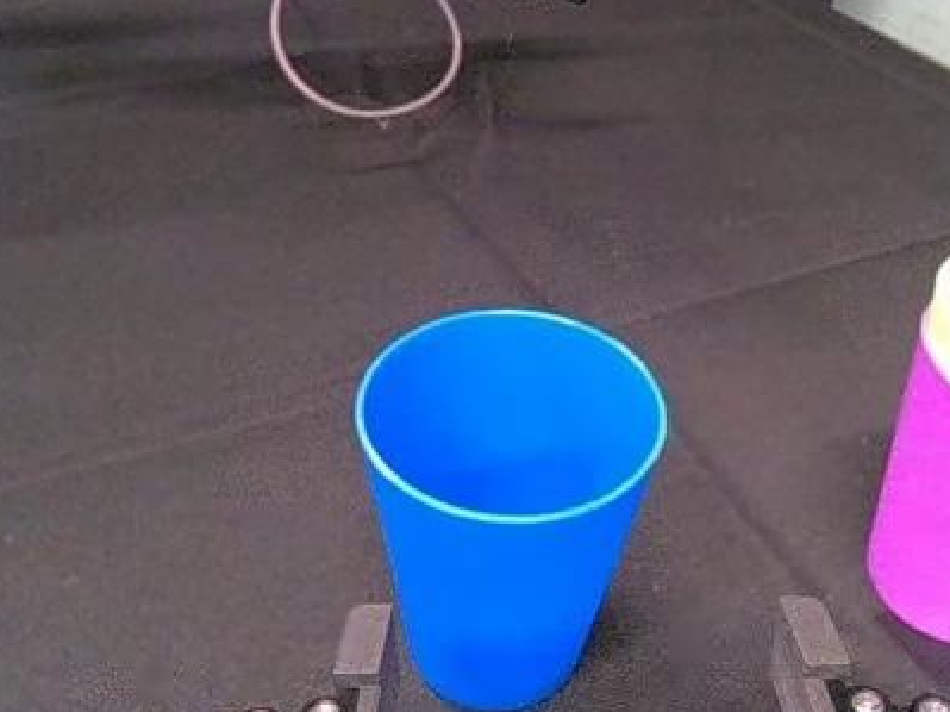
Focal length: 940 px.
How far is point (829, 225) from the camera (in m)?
0.421
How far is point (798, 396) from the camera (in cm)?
32.7
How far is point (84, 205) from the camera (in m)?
0.396
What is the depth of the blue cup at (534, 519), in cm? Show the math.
Physical size: about 8.9 cm
Endpoints: (486, 312), (571, 673)
Size in the image = sqrt((571 - 486)^2 + (673 - 312)^2) = 371 px
Distance from the camera = focal length * physical size / size in the image = 940 * 8.9 / 371 = 22.5 cm
